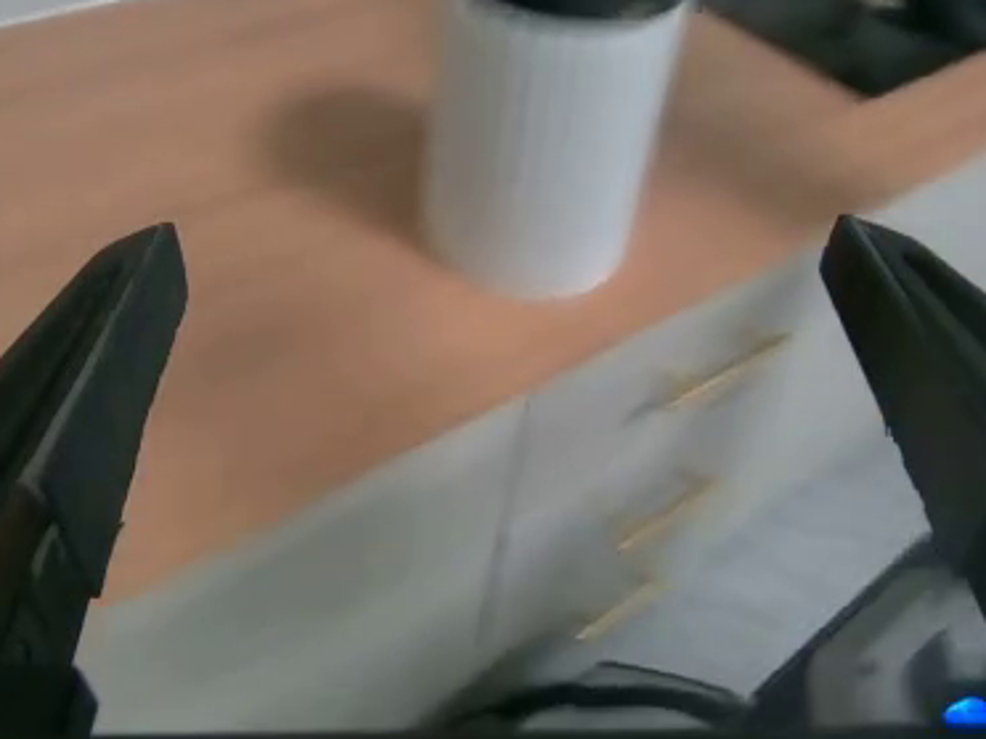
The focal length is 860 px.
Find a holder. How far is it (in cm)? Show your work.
Location: (557, 94)
Endpoints: (436, 100), (658, 121)
Apparent size = sqrt((658 - 436)^2 + (121 - 100)^2) = 223 px
Real size: about 12.9 cm
Distance = focal length * real size / apparent size = 860 * 12.9 / 223 = 49.7 cm
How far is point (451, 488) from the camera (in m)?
0.590
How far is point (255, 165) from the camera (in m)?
0.647
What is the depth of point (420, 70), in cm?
74.7
